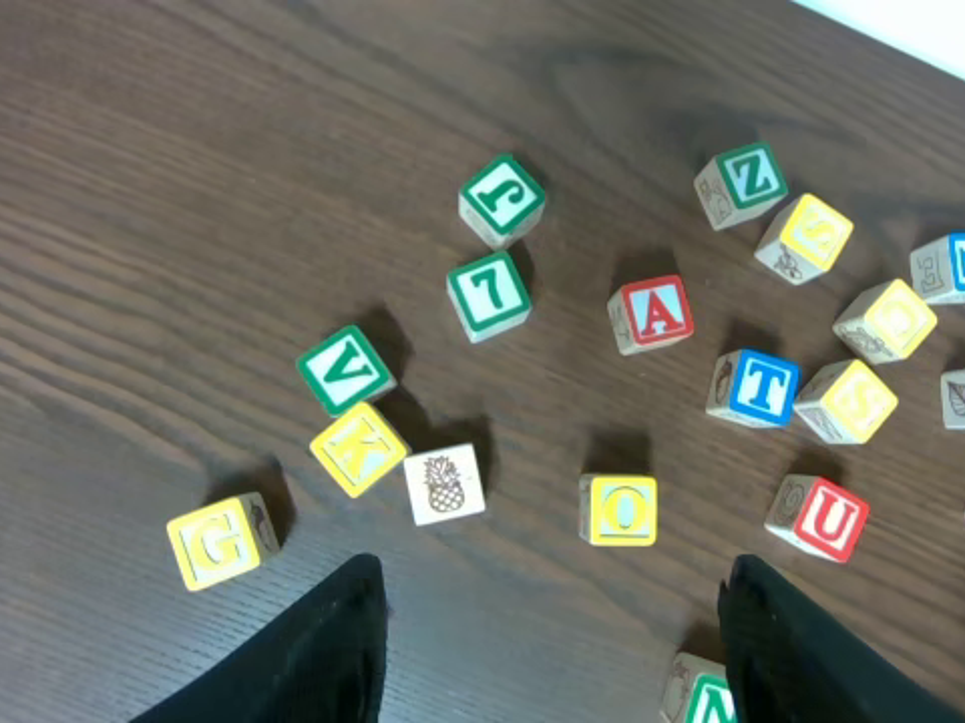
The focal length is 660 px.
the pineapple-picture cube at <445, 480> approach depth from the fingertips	0.158 meters
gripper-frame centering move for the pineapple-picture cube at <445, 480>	Left by 0.044 meters, down by 0.096 meters
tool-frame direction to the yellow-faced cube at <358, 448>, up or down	Down
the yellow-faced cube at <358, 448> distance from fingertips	0.198 meters
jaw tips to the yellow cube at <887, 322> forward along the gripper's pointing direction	0.223 meters
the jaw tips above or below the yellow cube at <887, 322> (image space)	Below
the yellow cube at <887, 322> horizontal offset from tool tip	Right by 0.165 meters
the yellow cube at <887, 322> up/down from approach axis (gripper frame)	Down by 0.050 meters
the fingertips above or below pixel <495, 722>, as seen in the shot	Above
